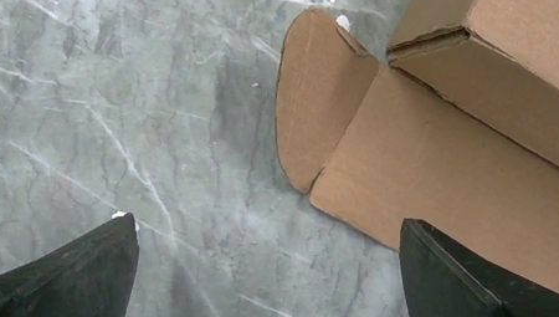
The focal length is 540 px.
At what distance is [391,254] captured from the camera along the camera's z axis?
209mm

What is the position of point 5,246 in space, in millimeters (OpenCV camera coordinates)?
(-97, 31, 191)

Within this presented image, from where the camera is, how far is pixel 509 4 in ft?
0.449

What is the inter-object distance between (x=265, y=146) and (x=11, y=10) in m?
0.097

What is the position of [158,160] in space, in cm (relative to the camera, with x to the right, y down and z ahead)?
(-4.3, 0.1, 19.4)

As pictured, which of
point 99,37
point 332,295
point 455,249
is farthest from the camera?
point 332,295

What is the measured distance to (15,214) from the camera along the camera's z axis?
0.190 metres

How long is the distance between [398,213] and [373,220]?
1.0cm

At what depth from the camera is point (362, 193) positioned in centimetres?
20.3

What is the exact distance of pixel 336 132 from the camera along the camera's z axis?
0.197m

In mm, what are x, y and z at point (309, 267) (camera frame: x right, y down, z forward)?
(12, 42, 205)

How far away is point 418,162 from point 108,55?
4.70 inches

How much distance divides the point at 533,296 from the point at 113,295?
93mm

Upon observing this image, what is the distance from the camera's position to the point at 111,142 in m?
0.191

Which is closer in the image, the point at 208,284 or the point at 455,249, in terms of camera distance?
the point at 455,249

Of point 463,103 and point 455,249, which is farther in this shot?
point 463,103

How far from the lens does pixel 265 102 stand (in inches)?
7.74

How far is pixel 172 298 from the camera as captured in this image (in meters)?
0.200

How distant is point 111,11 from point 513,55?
0.427 ft

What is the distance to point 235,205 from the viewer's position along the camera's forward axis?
0.653 feet

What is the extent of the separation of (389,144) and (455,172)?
0.029 m

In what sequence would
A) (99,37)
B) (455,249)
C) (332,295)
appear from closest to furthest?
(455,249)
(99,37)
(332,295)

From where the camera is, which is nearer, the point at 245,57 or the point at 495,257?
the point at 245,57
